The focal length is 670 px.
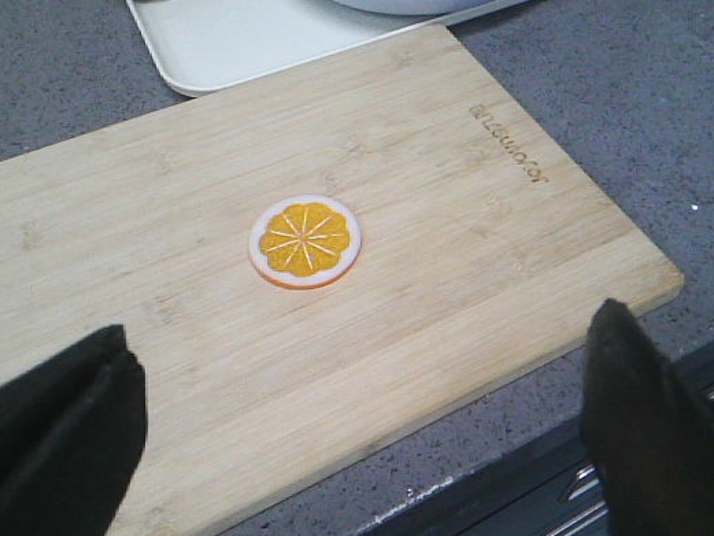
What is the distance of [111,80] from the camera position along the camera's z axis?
44.4cm

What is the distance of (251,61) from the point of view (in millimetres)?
448

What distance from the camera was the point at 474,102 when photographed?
0.400 meters

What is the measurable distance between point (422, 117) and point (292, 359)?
0.562 ft

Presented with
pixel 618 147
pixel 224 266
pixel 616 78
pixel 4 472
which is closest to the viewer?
pixel 4 472

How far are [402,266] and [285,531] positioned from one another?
13.0cm

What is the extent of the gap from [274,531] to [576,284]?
0.175 meters

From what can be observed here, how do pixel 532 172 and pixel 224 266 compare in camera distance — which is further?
pixel 532 172

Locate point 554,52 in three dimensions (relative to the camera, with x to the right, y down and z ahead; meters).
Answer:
(0.131, -0.143, 0.437)

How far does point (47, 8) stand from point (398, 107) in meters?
0.283

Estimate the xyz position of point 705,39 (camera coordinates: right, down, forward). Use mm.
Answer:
(231, -152, 435)

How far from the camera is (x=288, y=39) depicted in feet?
1.509

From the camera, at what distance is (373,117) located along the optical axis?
395 millimetres

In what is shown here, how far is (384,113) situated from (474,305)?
0.141 meters

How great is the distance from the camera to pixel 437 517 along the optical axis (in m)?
0.318

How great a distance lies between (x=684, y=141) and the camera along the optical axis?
384 mm

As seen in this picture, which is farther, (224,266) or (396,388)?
(224,266)

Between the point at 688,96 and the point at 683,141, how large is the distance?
0.040 m

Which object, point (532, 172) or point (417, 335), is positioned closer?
point (417, 335)

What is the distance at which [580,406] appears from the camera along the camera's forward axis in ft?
0.989

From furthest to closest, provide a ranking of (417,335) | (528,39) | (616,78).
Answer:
(528,39)
(616,78)
(417,335)

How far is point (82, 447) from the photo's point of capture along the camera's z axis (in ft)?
0.284

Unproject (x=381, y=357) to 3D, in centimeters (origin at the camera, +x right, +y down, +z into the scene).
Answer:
(1.1, 4.0, 30.6)
